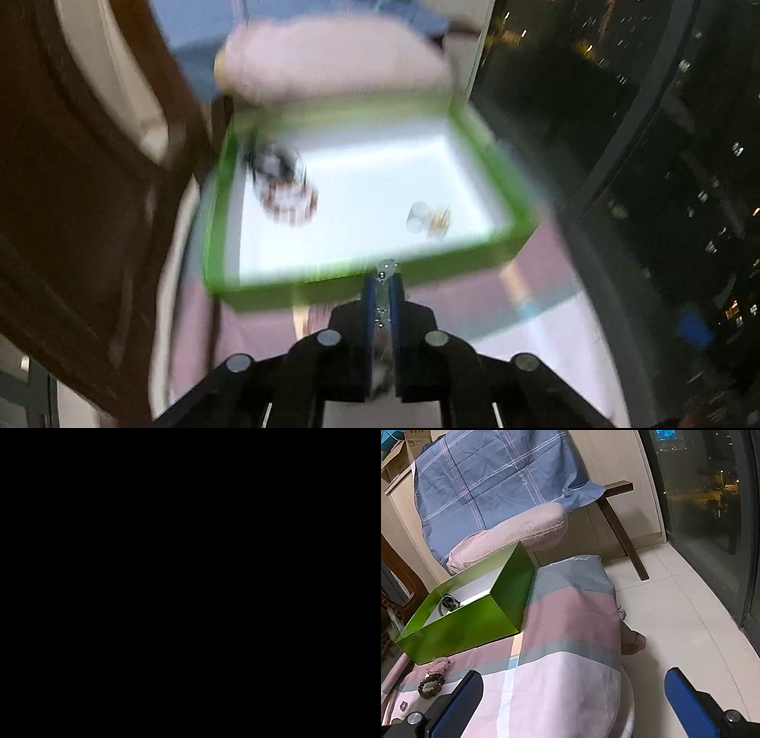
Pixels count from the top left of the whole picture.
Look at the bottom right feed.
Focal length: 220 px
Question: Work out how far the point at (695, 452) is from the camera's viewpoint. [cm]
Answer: Approximately 58.4cm.

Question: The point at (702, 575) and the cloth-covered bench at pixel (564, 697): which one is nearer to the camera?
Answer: The cloth-covered bench at pixel (564, 697).

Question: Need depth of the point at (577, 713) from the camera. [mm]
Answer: Approximately 178mm.

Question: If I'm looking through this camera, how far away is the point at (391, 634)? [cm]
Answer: Approximately 35.2cm.

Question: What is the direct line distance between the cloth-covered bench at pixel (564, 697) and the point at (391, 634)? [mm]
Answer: Approximately 426mm.

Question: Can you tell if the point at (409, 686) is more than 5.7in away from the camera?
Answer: Yes.

